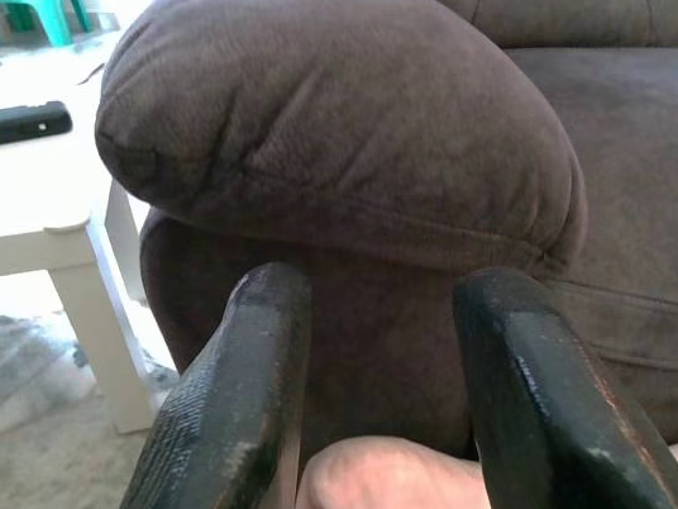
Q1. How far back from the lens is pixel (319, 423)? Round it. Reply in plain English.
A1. Relative to the camera, pixel (319, 423) sits at a depth of 37 cm.

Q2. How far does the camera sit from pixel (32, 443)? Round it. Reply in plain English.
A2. Pixel (32, 443) has a depth from the camera of 69 cm.

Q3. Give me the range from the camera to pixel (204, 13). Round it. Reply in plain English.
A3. Relative to the camera, pixel (204, 13) sits at a depth of 21 cm.

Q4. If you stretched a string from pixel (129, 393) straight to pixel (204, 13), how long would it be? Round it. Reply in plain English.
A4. Going straight from pixel (129, 393) to pixel (204, 13) covers 55 cm.

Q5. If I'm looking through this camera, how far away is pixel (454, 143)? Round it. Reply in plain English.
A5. Pixel (454, 143) appears at a camera distance of 22 cm.

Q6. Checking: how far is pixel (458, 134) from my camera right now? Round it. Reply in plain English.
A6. The range from the camera to pixel (458, 134) is 22 cm.

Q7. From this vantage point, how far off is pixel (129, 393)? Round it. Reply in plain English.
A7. Measured from the camera, pixel (129, 393) is 65 cm away.

